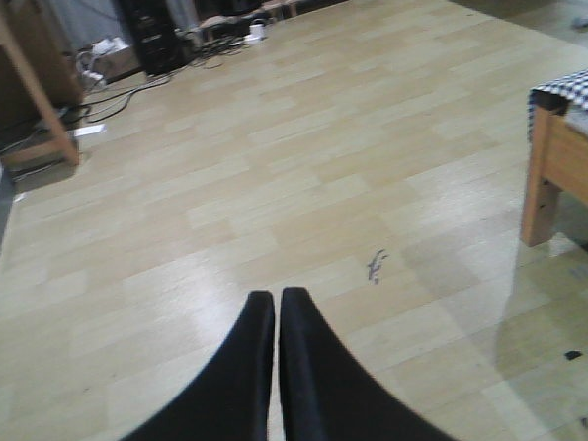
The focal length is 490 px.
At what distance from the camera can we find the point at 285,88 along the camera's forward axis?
239.9cm

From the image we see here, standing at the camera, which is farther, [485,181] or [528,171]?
[485,181]

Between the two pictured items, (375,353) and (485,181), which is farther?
(485,181)

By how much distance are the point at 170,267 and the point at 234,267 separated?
0.211 meters

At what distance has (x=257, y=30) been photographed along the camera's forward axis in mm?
3026

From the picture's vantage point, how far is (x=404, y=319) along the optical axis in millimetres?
1202

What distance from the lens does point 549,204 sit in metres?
1.241

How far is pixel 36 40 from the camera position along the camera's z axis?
2.495 m

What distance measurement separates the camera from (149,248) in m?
1.594

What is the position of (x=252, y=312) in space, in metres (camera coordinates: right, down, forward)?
(-0.009, 0.020, 0.105)

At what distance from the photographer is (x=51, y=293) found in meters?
1.508

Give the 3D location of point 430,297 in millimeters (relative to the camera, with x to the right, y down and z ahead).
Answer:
(340, 191, 1245)

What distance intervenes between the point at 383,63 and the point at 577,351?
1721 millimetres

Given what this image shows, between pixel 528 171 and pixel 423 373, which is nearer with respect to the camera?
pixel 423 373

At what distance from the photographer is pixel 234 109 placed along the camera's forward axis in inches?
91.18

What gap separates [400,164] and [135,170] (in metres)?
1.079

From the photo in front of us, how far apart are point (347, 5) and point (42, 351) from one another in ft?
9.364

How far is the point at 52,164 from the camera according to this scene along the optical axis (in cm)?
219.6

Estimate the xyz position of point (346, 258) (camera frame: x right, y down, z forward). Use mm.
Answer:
(149, 108, 1398)

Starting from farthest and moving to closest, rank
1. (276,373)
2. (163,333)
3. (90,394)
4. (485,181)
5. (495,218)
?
1. (485,181)
2. (495,218)
3. (163,333)
4. (90,394)
5. (276,373)

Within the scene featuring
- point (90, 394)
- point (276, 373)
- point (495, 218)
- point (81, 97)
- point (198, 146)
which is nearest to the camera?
point (276, 373)

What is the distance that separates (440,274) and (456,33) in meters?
1.747

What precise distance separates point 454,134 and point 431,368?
0.998m
